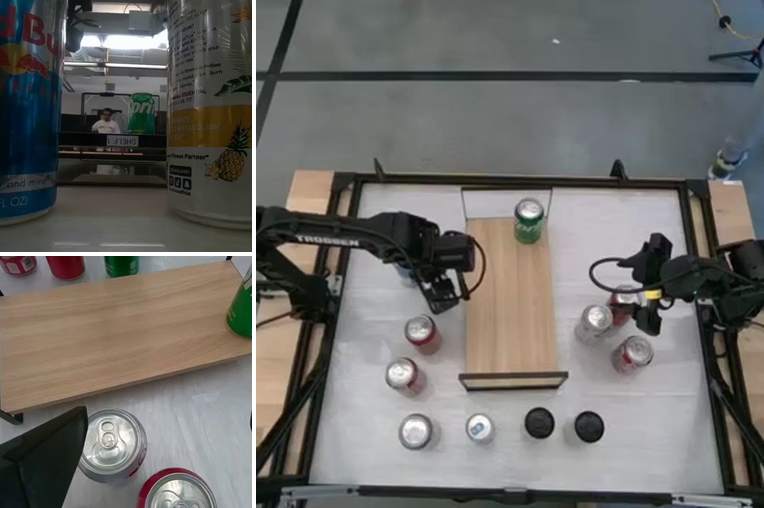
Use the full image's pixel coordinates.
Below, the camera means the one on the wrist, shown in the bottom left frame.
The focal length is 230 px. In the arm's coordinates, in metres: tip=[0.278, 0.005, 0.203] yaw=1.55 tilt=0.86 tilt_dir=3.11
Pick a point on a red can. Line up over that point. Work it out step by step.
Red can: pixel (176, 493)
Going straight down, the gripper lands at: (154, 472)
Offset right in the picture ~ 0.013 m
Offset up in the picture ~ -0.029 m
Picture right, in the arm's axes = (cos(yaw), sin(yaw)) = (cos(1.55), sin(1.55)) = (0.021, 1.000)
Picture up, in the arm's axes = (-sin(yaw), cos(yaw)) = (-1.000, 0.021)
Move = offset right * picture right + offset up * picture up = 0.013 * (0.021, 1.000) + (-0.029) * (-1.000, 0.021) = (0.029, 0.012) m
New position = tip + move = (0.278, 0.005) + (0.029, 0.012) = (0.307, 0.017) m
Length of the move = sqrt(0.029**2 + 0.012**2) = 0.031 m
Lined up before the move (within 0.02 m)? 0.031 >= 0.02, so no
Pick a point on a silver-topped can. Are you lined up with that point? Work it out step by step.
Silver-topped can: pixel (110, 445)
Going straight down, the gripper lands at: (154, 472)
Offset right in the picture ~ -0.041 m
Offset up in the picture ~ 0.006 m
Picture right, in the arm's axes = (cos(yaw), sin(yaw)) = (cos(1.55), sin(1.55)) = (0.021, 1.000)
Picture up, in the arm's axes = (-sin(yaw), cos(yaw)) = (-1.000, 0.021)
Move = offset right * picture right + offset up * picture up = -0.041 * (0.021, 1.000) + 0.006 * (-1.000, 0.021) = (-0.007, -0.041) m
New position = tip + move = (0.278, 0.005) + (-0.007, -0.041) = (0.271, -0.036) m
Length of the move = sqrt((-0.007)**2 + (-0.041)**2) = 0.042 m
Lined up (within 0.02 m)? 0.042 >= 0.02, so no
